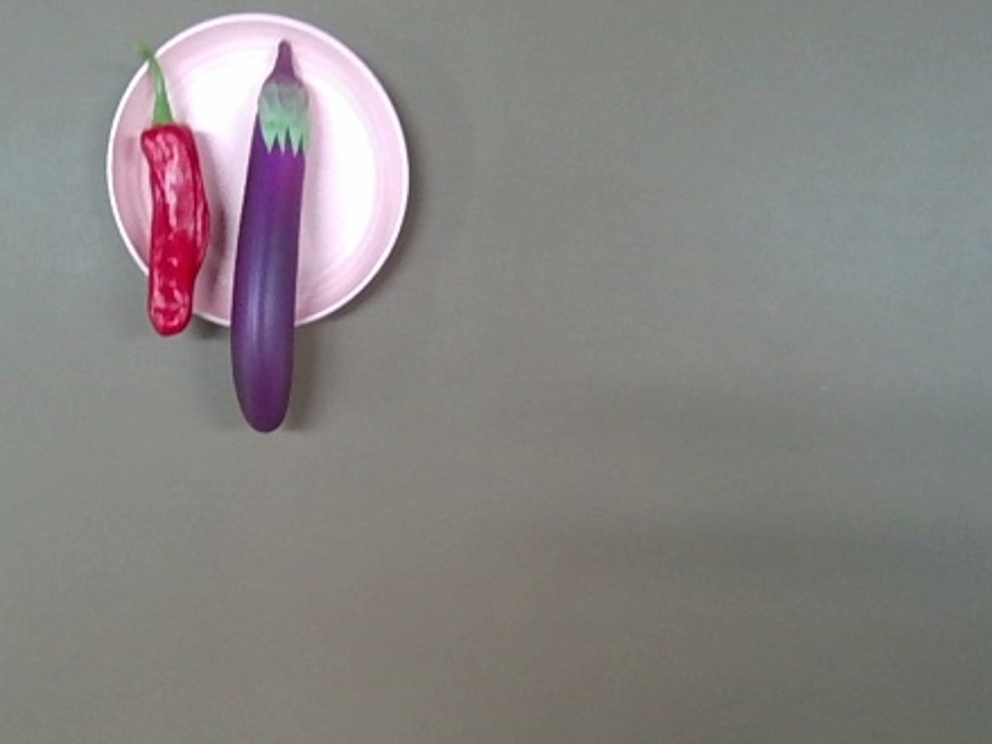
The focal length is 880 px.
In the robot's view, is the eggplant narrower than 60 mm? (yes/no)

yes

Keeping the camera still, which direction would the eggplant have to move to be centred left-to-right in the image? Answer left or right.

right

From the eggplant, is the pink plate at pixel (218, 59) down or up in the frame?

up

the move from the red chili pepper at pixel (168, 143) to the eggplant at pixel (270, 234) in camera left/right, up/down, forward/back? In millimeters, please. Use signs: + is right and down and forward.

64, 57, 2

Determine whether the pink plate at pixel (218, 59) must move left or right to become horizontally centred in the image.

right

